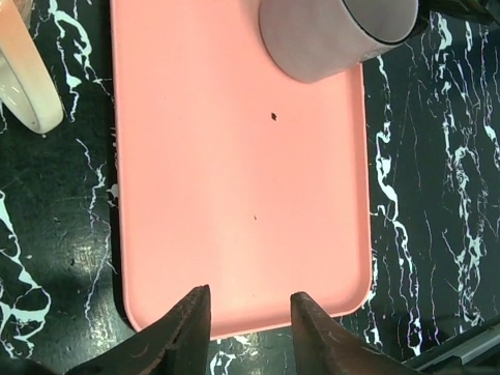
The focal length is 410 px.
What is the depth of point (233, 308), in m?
0.298
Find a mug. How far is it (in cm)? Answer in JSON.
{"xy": [315, 34], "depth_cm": 28.2}
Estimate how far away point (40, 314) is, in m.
0.230
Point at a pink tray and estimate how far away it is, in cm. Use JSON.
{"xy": [243, 159], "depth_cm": 30.5}
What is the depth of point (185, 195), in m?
0.278
